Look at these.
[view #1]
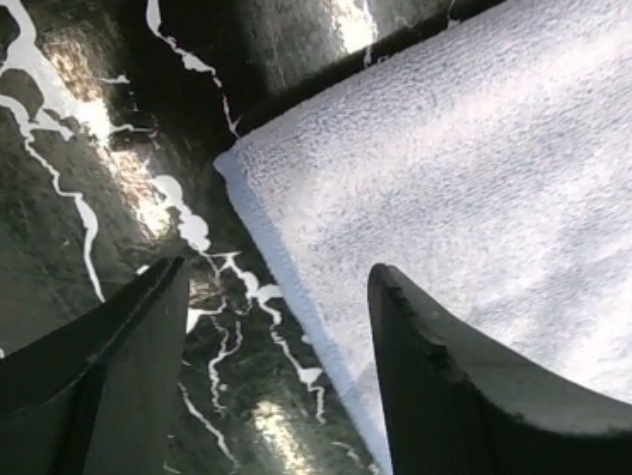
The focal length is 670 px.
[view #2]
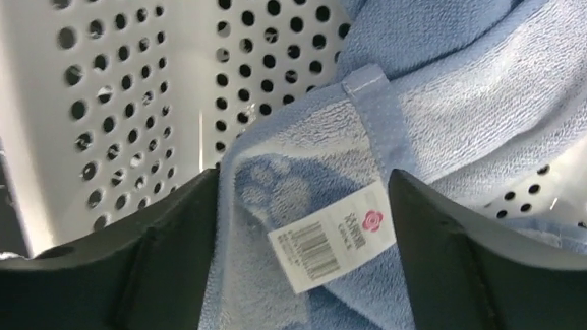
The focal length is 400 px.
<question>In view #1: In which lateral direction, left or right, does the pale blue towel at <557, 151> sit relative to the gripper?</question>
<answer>right</answer>
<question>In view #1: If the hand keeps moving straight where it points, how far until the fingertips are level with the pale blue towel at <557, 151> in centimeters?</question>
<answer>5.6</answer>
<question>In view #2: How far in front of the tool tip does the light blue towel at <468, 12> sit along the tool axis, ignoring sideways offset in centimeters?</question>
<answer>5.1</answer>
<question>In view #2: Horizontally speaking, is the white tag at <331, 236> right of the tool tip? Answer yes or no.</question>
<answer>Yes.</answer>
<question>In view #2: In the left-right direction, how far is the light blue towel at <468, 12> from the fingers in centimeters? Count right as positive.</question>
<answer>6.3</answer>
